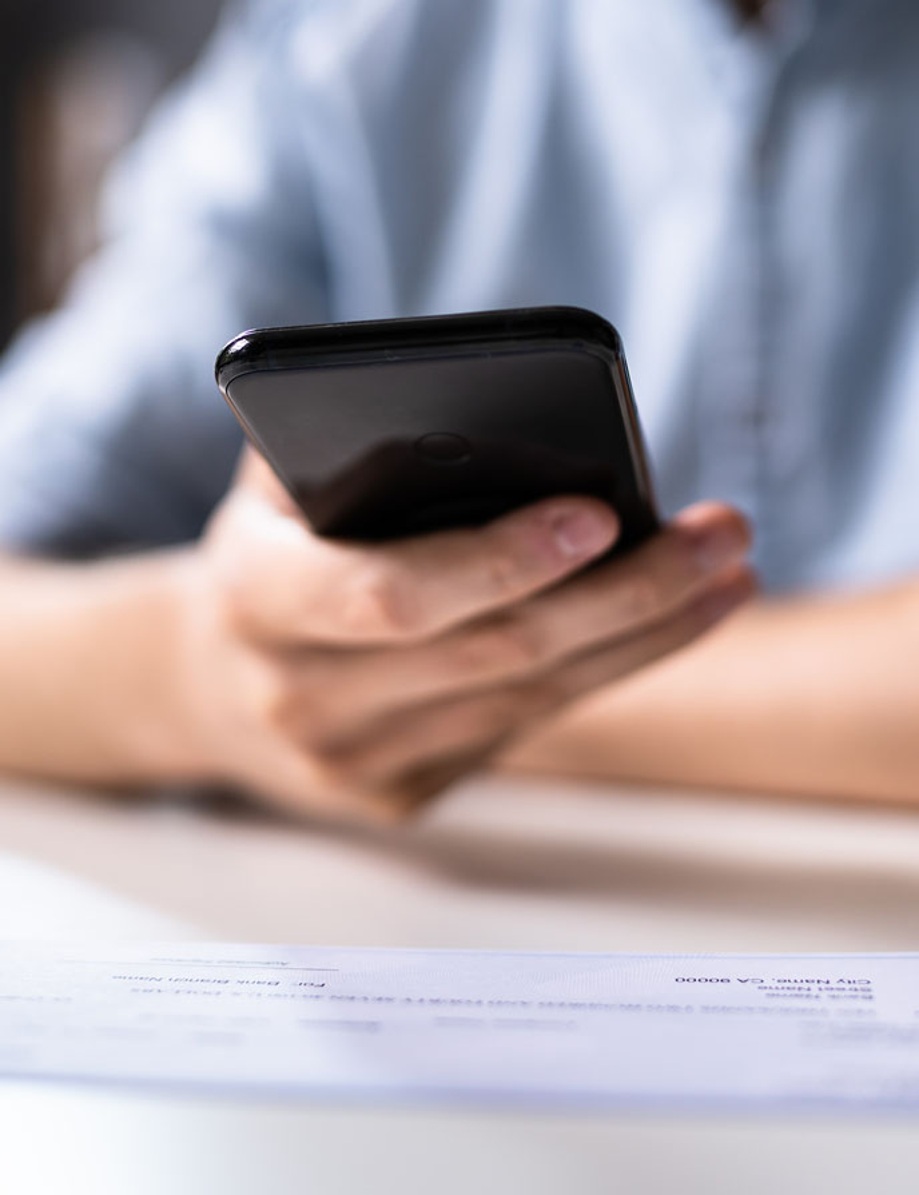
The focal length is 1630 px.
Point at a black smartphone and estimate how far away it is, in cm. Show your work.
Pixel: (441, 419)
Edge pixels: (229, 403), (637, 427)
Apparent size = √((637 - 229)² + (427 - 403)²) = 409 px
Real size ≈ 7.2 cm
Depth = focal length · real size / apparent size = 1630 · 7.2 / 409 = 28.7 cm
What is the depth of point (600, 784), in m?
0.424
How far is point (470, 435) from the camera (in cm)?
29.1
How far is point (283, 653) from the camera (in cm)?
36.8
